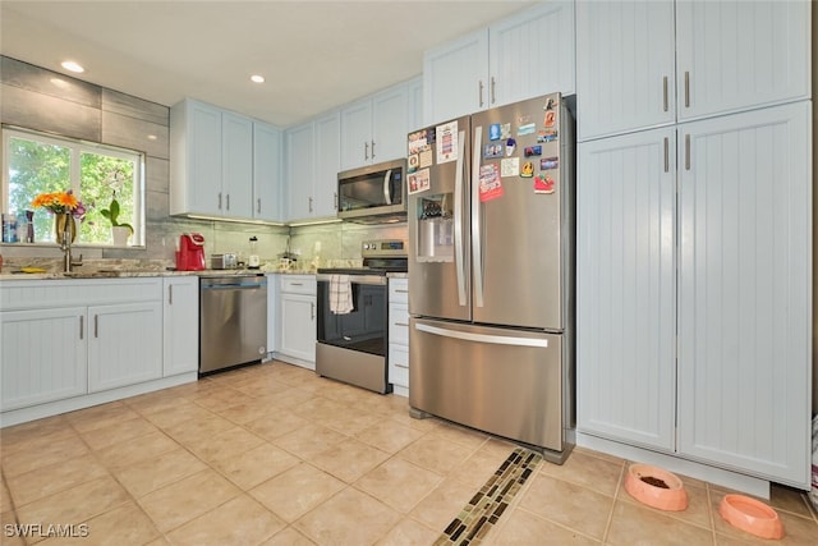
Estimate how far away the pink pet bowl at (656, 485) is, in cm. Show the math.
Edges: (624, 477), (688, 499)
Real size ≈ 27.8 cm
Apparent size = √((688 - 624)² + (499 - 477)²) = 68 px
Focal length ≈ 380 px
Depth = focal length × real size / apparent size = 380 × 27.8 / 68 = 155.4 cm
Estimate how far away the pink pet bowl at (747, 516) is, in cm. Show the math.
Edges: (719, 503), (783, 528)
Real size ≈ 25.2 cm
Apparent size = √((783 - 719)² + (528 - 503)²) = 69 px
Depth = focal length × real size / apparent size = 380 × 25.2 / 69 = 138.8 cm
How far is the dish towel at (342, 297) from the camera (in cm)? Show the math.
Edges: (339, 274), (342, 314)
Real size ≈ 31.7 cm
Apparent size = √((342 - 339)² + (314 - 274)²) = 40 px
Depth = focal length × real size / apparent size = 380 × 31.7 / 40 = 301.1 cm
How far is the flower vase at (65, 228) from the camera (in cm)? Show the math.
Edges: (64, 212), (64, 244)
Real size ≈ 23.1 cm
Apparent size = 244 - 212 = 32 px
Depth = focal length × real size / apparent size = 380 × 23.1 / 32 = 274.3 cm
